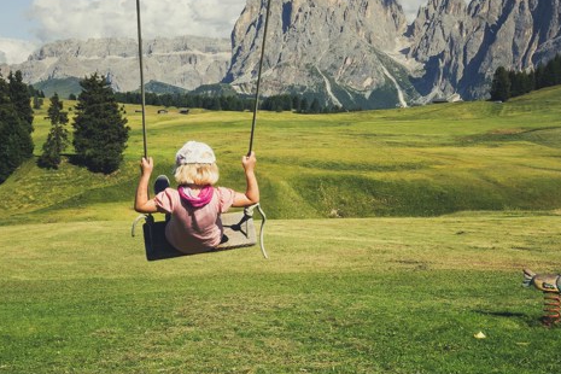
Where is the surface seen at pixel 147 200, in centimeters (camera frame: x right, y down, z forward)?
(-249, 26, 1151)

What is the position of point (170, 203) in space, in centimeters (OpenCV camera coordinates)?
(-205, 31, 1148)

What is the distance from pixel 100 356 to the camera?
802 inches

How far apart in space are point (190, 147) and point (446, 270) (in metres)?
27.7

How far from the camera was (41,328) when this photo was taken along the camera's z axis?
24.5m

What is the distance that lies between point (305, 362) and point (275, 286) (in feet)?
46.7

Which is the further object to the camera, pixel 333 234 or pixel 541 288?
pixel 333 234

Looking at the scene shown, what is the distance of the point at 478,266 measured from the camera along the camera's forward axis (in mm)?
37283

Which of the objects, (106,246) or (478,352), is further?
(106,246)

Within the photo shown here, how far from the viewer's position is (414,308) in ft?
85.2

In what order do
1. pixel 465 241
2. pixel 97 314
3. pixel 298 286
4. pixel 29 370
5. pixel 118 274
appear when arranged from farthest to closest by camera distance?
pixel 465 241 → pixel 118 274 → pixel 298 286 → pixel 97 314 → pixel 29 370

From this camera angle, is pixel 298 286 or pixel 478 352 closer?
pixel 478 352

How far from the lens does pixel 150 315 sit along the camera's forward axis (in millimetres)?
26660

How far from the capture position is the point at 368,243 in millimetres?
48256

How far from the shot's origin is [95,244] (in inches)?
1946

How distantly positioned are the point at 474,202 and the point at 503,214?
8.52 metres

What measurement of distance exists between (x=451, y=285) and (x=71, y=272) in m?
24.1

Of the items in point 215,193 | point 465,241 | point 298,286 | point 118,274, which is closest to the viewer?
point 215,193

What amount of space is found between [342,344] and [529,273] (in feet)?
25.9

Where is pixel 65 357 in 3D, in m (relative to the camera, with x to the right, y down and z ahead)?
(-7.12, 5.67, 20.33)

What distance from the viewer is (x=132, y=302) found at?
98.0ft

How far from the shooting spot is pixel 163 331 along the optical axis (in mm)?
23758

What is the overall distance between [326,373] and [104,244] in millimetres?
35422
